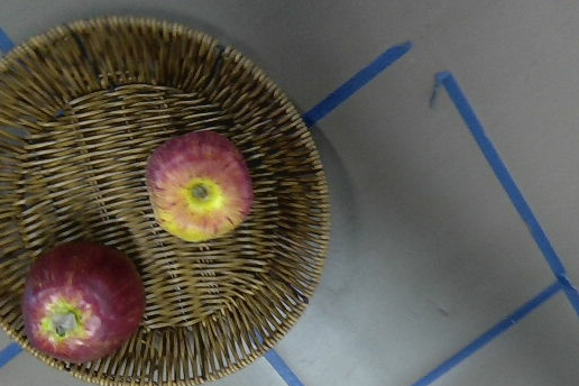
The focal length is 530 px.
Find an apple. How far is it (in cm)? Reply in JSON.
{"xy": [83, 299], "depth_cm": 31.9}
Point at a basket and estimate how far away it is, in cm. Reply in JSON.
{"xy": [57, 130], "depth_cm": 35.9}
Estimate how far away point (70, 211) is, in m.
0.376
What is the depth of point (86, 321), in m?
0.322
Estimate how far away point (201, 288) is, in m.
0.404
